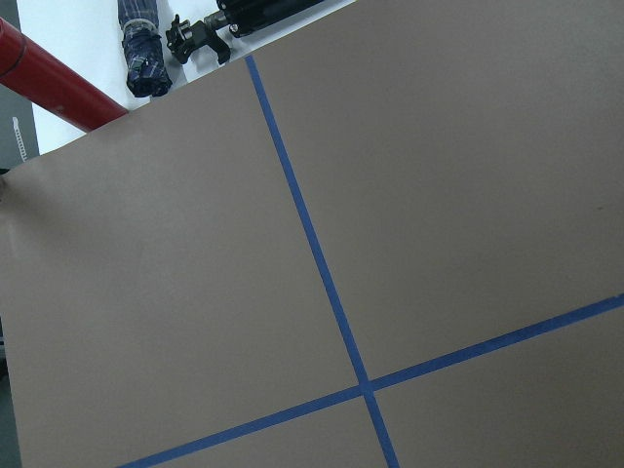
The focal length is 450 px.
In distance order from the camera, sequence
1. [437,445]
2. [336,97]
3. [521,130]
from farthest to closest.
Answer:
[336,97] → [521,130] → [437,445]

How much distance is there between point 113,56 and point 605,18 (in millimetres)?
666

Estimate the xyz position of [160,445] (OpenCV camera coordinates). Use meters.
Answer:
(-0.157, 0.216, 0.469)

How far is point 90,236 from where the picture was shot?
543 mm

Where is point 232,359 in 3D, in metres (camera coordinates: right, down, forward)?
(-0.082, 0.126, 0.467)

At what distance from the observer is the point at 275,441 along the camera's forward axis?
441 millimetres

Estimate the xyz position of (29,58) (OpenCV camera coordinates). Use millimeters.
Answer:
(-323, -203, 516)

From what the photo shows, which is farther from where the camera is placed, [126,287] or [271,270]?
[126,287]

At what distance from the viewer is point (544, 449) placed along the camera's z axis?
38.2cm

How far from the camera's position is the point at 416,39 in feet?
1.599

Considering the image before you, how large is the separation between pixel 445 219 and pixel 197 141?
29.4cm

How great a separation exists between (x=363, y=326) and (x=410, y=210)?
124 mm

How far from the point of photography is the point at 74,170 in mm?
568

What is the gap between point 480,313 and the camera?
0.416 metres

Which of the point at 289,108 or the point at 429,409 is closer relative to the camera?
the point at 429,409

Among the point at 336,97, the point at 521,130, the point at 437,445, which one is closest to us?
the point at 437,445

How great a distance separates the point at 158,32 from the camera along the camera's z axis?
2.287ft

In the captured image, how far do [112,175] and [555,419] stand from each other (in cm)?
53.3

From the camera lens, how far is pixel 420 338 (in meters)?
0.425

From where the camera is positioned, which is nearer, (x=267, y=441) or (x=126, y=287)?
(x=267, y=441)

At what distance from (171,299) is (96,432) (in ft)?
0.536

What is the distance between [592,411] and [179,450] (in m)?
0.386

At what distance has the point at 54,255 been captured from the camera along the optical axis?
1.806 feet
